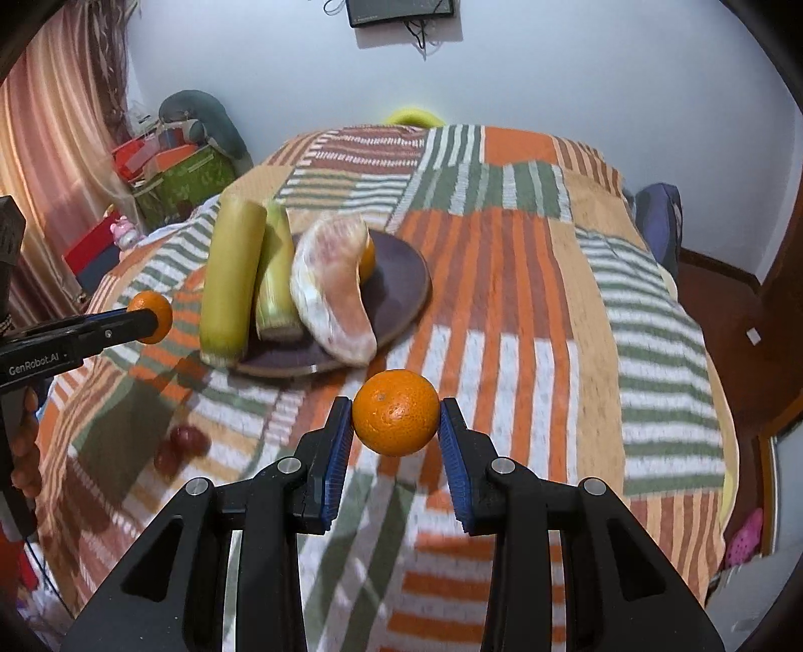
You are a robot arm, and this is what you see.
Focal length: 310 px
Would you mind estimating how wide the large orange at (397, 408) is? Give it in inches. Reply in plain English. Around 1.2 inches across.
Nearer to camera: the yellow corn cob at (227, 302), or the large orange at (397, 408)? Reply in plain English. It looks like the large orange is nearer.
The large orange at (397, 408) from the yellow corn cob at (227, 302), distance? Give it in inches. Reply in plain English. 5.4 inches or so.
